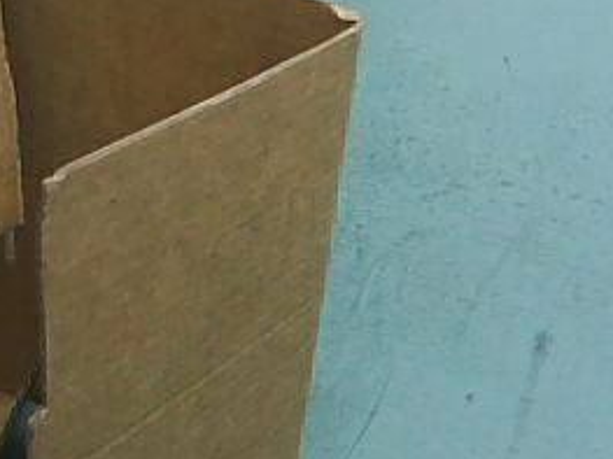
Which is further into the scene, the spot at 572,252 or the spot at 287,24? The spot at 572,252
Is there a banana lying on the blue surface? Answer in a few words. No, there isn't one
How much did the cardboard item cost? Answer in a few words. Can't tell from the photo
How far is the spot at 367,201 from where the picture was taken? Around 18.7 inches
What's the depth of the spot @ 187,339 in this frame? Around 11.3 inches
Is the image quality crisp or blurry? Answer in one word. Blurry
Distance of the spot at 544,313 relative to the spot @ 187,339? Around 8.0 inches
